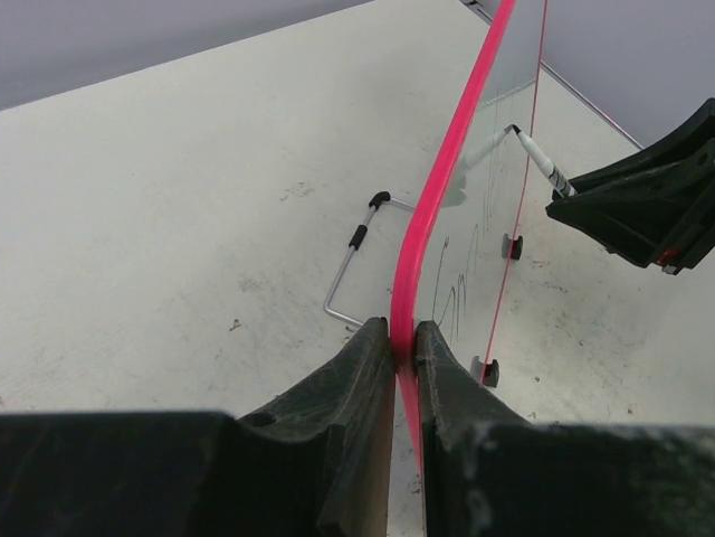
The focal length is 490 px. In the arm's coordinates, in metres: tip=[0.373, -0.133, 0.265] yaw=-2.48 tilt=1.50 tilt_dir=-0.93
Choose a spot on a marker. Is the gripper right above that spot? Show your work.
Marker: pixel (549, 173)
Where the gripper would land: (287, 486)
Offset right in the image ≈ 0.127 m
Offset up in the image ≈ 0.185 m
Image right, in the arm's axes = (cos(yaw), sin(yaw)) = (cos(-2.48), sin(-2.48)) = (-0.789, -0.614)
Image up, in the arm's axes = (-sin(yaw), cos(yaw)) = (0.614, -0.789)
Move = offset right · image right + offset up · image up = 0.127 · (-0.789, -0.614) + 0.185 · (0.614, -0.789) = (0.013, -0.224) m
New position = tip + move = (0.373, -0.133) + (0.013, -0.224) = (0.386, -0.357) m
Distance to move = √(0.013² + (-0.224)²) = 0.224 m
Lined up (within 0.02 m)? 0.224 ≥ 0.02, so no
